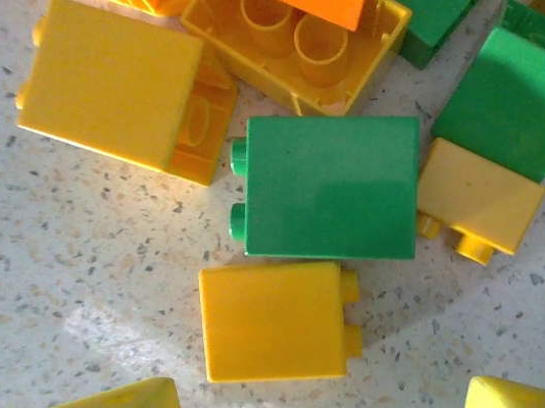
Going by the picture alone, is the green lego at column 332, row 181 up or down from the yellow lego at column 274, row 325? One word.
up

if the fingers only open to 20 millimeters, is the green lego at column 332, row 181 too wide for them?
yes

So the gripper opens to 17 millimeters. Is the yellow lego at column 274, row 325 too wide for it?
yes

